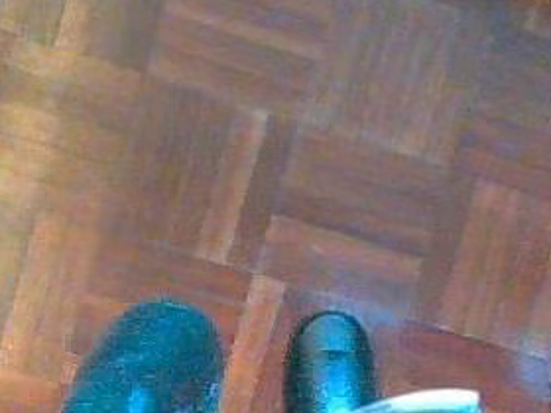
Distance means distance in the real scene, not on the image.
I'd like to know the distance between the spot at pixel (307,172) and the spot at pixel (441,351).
18.5cm
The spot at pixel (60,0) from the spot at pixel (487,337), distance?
44.2cm
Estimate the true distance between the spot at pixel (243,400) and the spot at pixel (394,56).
30.9cm
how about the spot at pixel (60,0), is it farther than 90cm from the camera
no
